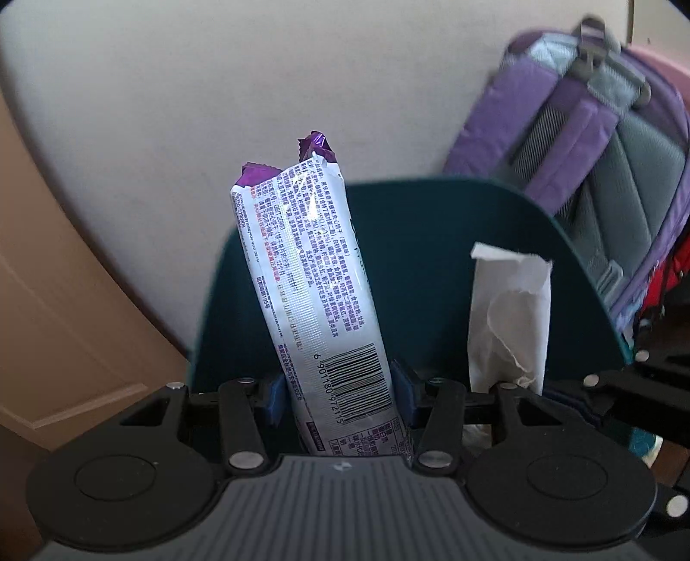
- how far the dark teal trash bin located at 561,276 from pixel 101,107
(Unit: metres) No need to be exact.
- They're about 0.54 m apart.
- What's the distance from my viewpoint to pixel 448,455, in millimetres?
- About 61 mm from the camera.
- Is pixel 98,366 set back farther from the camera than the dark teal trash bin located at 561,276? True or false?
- True.
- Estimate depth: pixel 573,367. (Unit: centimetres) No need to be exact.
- It's roughly 16 cm from the lens.
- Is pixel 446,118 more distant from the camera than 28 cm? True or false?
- True.
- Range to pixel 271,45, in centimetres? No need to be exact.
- It's about 31 cm away.
